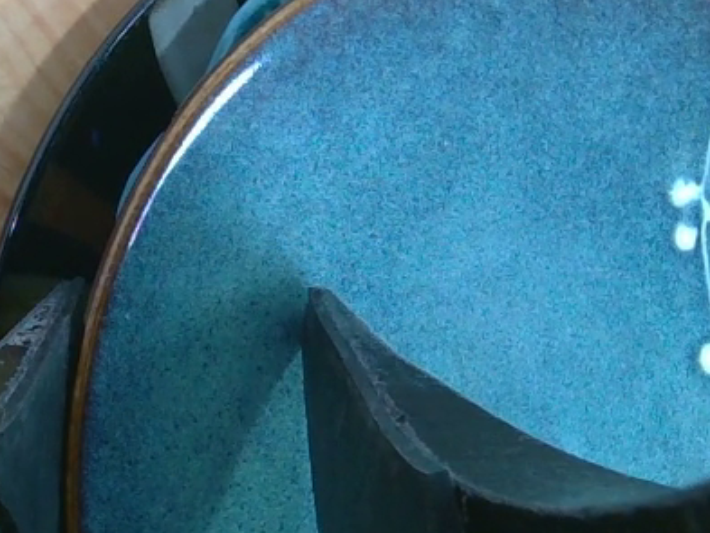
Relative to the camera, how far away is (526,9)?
0.542 ft

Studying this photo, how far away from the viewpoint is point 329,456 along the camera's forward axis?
0.412 ft

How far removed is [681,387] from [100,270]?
13.8cm

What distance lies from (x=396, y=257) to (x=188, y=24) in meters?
0.071

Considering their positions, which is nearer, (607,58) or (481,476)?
(481,476)

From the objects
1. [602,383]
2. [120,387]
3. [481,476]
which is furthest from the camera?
[602,383]

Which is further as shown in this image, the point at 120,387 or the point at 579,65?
the point at 579,65

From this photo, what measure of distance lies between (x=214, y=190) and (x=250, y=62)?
0.92 inches

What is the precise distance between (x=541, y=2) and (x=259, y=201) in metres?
0.075

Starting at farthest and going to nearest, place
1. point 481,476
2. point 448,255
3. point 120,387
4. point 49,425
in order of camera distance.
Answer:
1. point 448,255
2. point 120,387
3. point 49,425
4. point 481,476

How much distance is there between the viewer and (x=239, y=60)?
133 mm

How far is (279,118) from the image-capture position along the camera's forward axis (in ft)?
0.455

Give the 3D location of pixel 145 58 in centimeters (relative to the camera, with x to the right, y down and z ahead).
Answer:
(-4.6, -4.6, 16.6)

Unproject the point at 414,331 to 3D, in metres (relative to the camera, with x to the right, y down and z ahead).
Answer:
(0.011, 0.013, 0.162)

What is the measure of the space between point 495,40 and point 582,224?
0.149 ft

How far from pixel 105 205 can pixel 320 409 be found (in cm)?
6.8

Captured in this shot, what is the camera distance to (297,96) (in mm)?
140

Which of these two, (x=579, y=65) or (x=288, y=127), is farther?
(x=579, y=65)

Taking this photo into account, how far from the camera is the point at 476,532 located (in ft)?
0.213

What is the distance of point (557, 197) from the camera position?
0.176m

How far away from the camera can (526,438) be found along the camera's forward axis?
87mm

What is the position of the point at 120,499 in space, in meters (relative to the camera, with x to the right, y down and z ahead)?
(-0.038, 0.037, 0.123)

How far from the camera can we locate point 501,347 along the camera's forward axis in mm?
173
